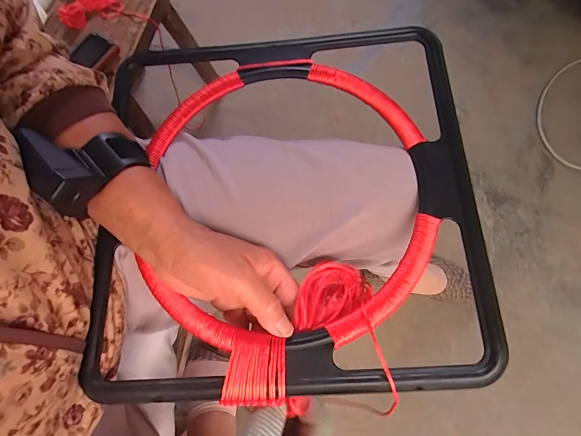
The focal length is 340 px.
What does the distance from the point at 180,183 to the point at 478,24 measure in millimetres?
1168

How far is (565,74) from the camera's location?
3.058ft

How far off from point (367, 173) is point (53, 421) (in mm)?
299

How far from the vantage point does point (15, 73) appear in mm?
269

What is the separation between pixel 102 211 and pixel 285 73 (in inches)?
8.42

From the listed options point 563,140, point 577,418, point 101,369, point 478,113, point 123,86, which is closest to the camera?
point 101,369

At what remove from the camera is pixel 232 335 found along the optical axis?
0.275 metres

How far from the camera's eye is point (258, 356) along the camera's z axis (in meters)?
0.264

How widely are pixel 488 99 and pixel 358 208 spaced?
99.2 cm

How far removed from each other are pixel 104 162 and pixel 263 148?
0.429ft

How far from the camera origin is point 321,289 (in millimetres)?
296

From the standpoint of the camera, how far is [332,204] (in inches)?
11.38

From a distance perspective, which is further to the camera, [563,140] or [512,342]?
[563,140]

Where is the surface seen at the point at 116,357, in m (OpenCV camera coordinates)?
(-0.146, 0.118, 0.292)

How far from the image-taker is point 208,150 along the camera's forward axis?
1.051ft

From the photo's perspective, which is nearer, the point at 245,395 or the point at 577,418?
the point at 245,395

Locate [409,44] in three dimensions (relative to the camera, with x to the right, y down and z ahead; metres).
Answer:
(0.121, -0.174, 0.341)

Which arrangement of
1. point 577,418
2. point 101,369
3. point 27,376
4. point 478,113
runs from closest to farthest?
point 27,376 < point 101,369 < point 577,418 < point 478,113

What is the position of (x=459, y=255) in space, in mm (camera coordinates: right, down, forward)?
(400, 88, 795)

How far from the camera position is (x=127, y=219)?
0.267 meters

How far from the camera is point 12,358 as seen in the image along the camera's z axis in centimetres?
21.2

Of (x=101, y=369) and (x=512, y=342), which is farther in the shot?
(x=512, y=342)

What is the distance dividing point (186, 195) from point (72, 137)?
9.4 centimetres
